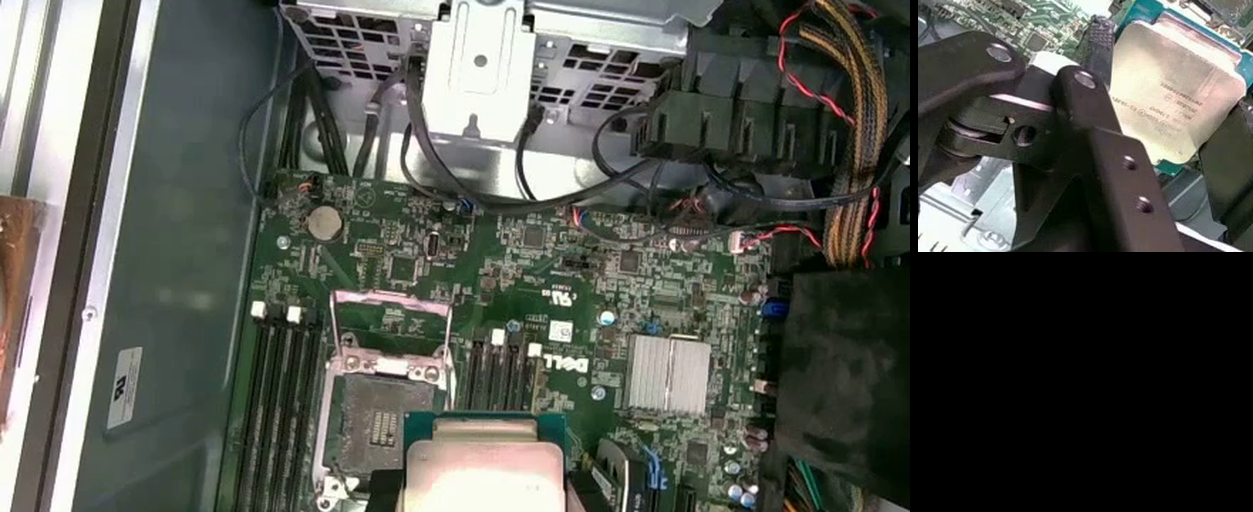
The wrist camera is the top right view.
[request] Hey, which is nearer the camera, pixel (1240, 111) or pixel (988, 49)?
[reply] pixel (988, 49)
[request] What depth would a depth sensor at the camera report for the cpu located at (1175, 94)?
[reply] 145 millimeters
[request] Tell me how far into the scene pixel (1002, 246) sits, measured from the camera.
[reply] 340 millimeters
